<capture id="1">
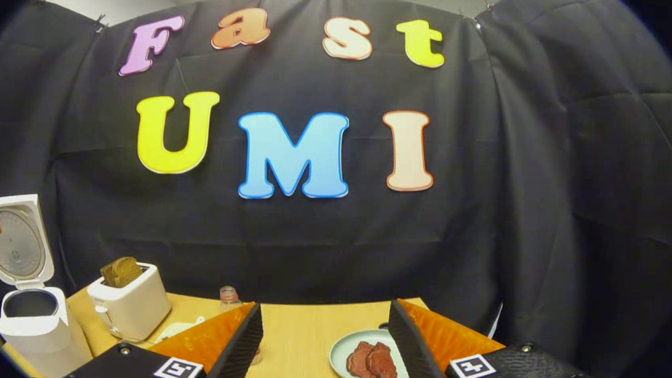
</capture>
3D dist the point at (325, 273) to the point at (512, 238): 67.3 centimeters
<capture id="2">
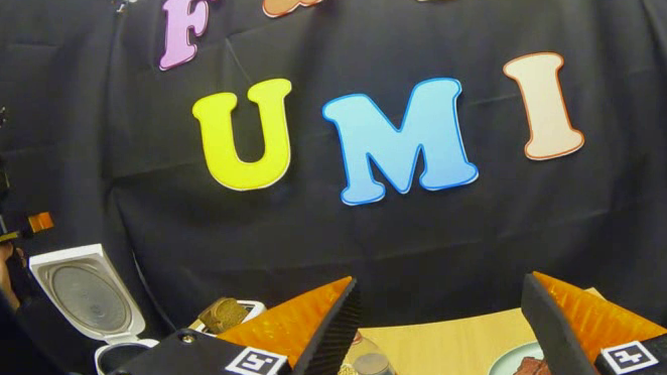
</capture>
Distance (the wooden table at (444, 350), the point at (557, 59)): 81.7 centimeters
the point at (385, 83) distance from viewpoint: 72.7 centimeters
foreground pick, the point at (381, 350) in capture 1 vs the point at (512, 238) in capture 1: the point at (381, 350) in capture 1
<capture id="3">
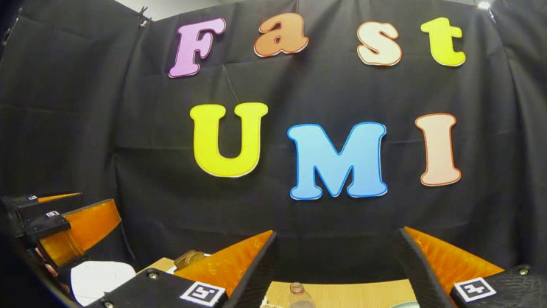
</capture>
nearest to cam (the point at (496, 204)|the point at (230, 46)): the point at (496, 204)
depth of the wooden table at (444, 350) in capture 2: 54.6 centimeters
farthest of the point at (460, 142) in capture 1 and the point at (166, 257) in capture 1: the point at (460, 142) in capture 1
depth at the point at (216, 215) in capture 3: 84.9 centimeters
